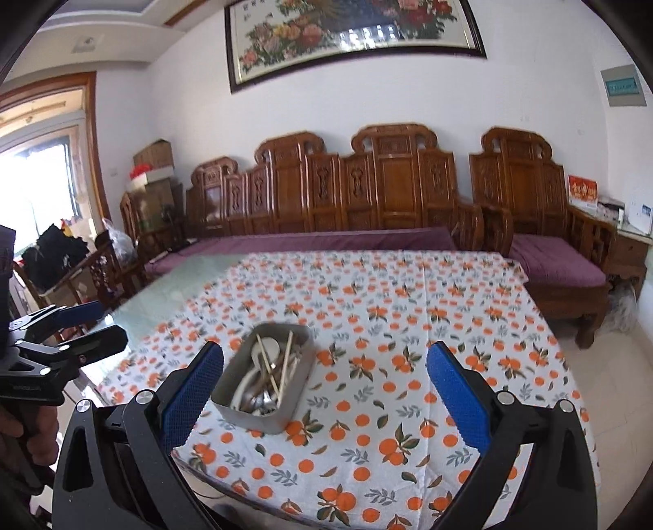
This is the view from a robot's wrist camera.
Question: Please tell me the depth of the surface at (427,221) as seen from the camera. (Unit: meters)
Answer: 1.36 m, roughly.

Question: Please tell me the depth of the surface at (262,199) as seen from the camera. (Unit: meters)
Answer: 1.69 m, roughly.

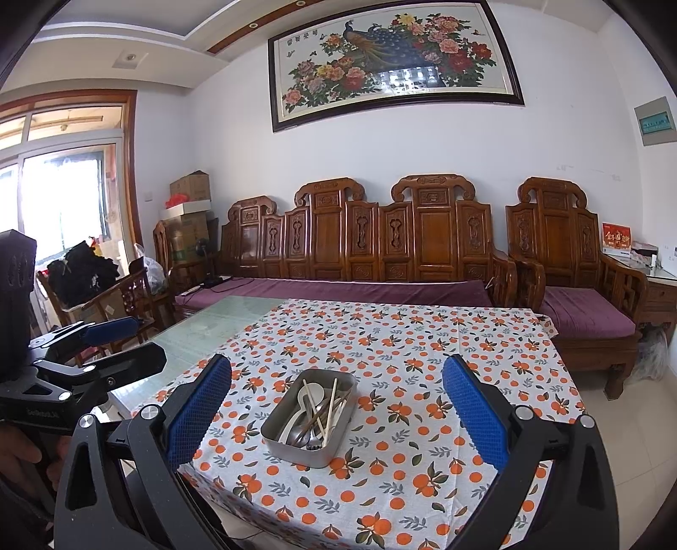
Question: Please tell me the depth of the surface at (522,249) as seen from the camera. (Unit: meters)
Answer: 1.25 m, roughly.

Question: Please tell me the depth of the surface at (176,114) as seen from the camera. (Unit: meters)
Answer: 1.91 m, roughly.

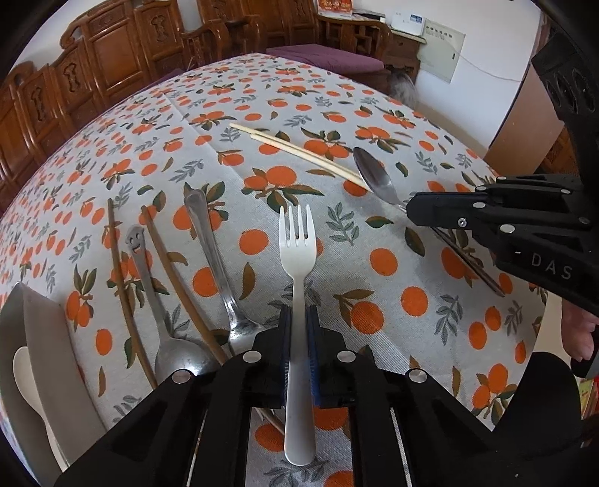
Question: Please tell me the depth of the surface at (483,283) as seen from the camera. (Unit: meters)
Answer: 0.14 m, roughly.

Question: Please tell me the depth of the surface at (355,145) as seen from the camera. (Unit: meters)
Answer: 0.22 m, roughly.

